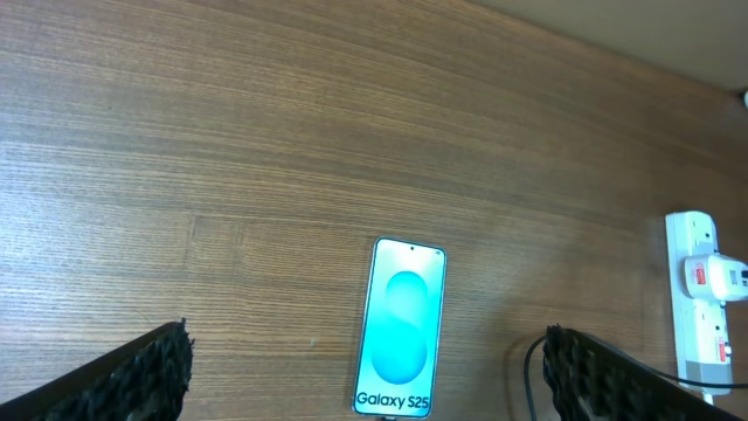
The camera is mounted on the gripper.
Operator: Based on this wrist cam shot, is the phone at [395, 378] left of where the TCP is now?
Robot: No
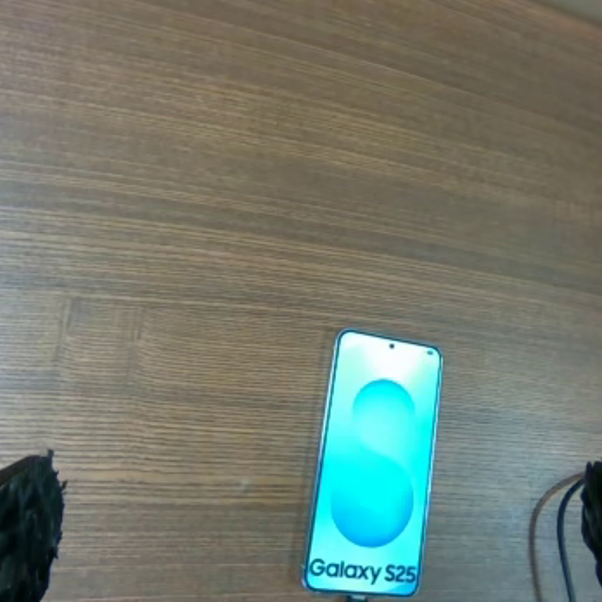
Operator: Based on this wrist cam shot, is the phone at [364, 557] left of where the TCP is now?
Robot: No
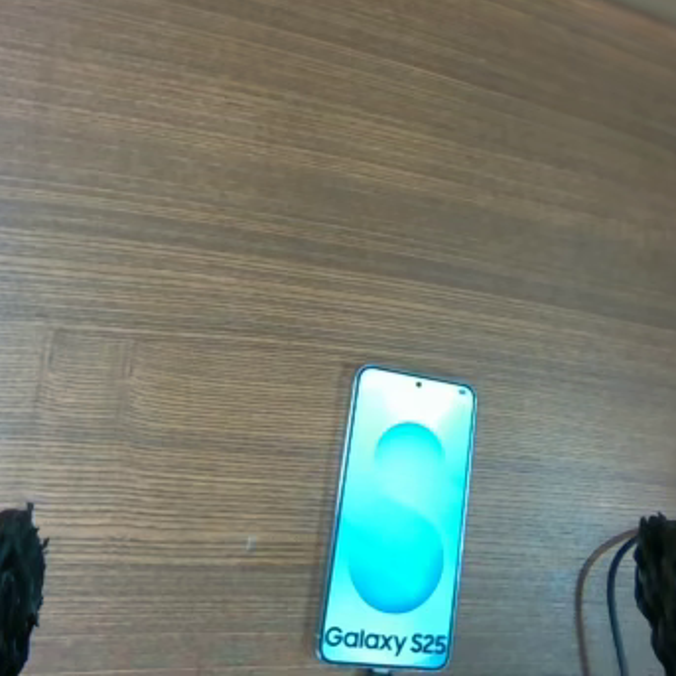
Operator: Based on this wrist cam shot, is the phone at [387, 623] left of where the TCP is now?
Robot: No
